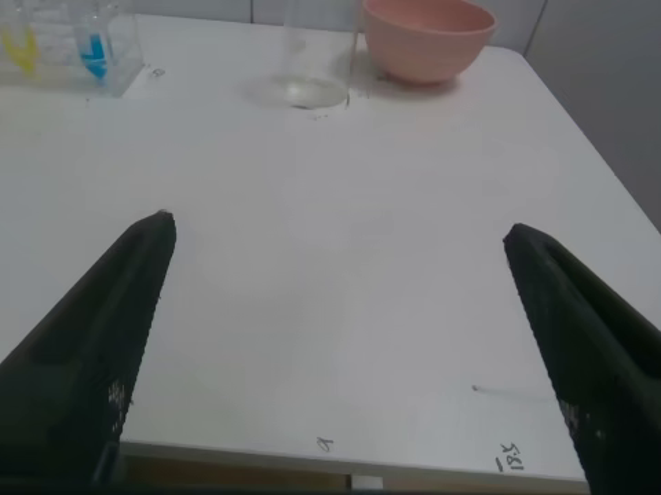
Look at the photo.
(1) The pink bowl at pixel (428, 39) is how far from point (251, 282)? Report lengths in m.
Solution: I'd say 0.326 m.
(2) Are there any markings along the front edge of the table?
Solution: Yes, there are small dark handwritten marks on the white surface near its front edge.
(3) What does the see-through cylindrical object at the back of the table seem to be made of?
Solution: It seems to be made of clear glass or plastic.
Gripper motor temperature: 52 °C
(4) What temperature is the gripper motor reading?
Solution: 52 °C
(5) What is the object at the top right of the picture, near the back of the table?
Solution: A pink bowl
